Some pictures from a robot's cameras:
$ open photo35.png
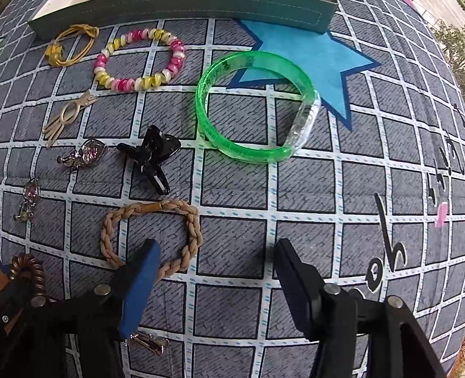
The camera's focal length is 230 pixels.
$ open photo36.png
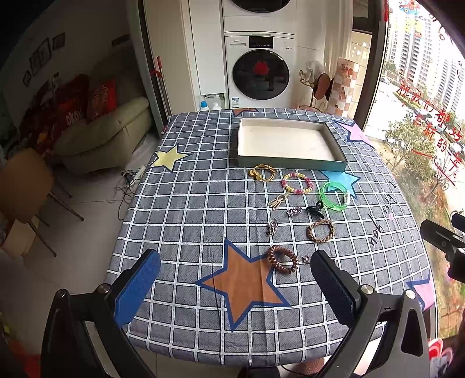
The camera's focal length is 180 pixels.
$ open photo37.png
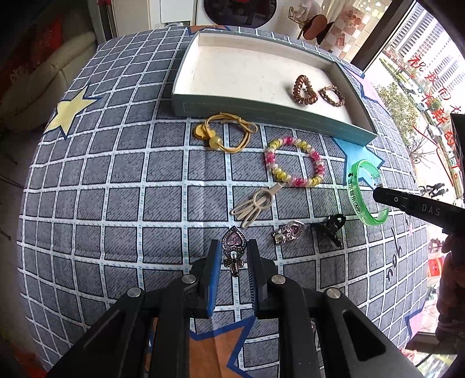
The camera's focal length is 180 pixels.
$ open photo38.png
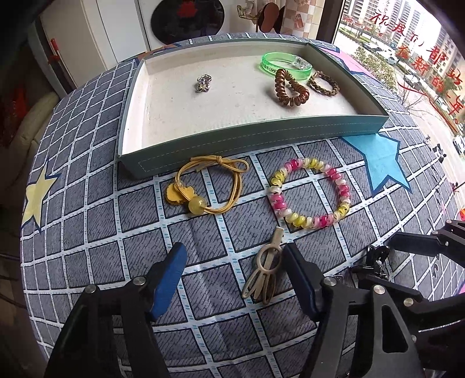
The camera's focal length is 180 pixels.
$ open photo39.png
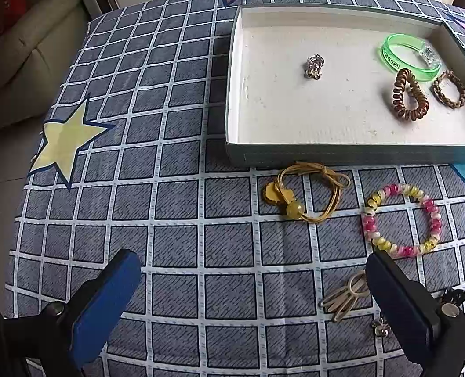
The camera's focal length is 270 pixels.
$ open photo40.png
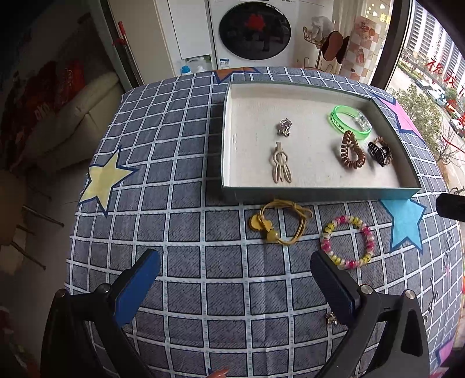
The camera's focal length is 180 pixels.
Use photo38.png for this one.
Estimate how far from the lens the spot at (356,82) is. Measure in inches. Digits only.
6.6
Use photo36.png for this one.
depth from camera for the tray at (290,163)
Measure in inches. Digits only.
16.4
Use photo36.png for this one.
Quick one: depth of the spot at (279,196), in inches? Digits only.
14.8
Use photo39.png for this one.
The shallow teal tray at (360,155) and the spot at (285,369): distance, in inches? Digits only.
6.7
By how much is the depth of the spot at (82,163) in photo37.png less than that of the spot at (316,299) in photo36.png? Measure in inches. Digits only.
3.2
